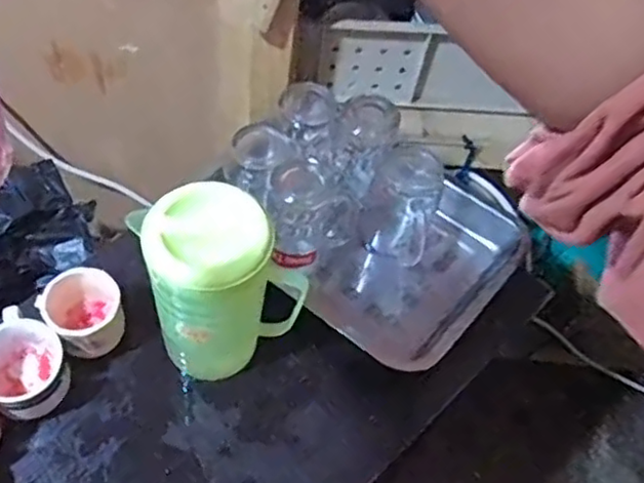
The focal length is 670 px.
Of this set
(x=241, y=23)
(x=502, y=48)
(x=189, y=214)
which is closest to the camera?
(x=502, y=48)

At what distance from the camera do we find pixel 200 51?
0.883 metres

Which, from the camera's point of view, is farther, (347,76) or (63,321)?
(347,76)

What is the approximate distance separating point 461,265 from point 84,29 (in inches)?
22.12

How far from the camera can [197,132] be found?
97.9 cm

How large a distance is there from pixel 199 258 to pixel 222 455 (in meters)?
0.225

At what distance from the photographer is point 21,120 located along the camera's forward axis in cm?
93.4

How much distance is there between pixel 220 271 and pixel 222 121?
48.1cm

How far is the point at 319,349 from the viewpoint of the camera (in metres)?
0.692

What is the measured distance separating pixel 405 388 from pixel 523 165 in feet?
1.328

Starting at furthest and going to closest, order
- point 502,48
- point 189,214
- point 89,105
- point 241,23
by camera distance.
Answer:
point 89,105 > point 241,23 > point 189,214 > point 502,48

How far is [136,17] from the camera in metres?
0.846

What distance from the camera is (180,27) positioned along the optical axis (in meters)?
0.855

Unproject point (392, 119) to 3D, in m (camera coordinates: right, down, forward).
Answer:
(0.074, -0.135, 0.767)

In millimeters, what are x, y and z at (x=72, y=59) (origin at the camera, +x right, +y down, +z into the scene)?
(-341, -248, 884)

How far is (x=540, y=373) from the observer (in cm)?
61.8

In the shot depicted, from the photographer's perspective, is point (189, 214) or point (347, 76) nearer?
point (189, 214)

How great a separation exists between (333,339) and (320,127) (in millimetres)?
240

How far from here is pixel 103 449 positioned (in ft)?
2.058

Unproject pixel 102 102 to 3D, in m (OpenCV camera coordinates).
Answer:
(-0.318, -0.201, 0.937)

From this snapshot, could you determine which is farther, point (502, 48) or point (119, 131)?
point (119, 131)

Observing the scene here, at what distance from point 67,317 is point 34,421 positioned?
111 millimetres

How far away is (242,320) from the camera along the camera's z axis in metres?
0.672
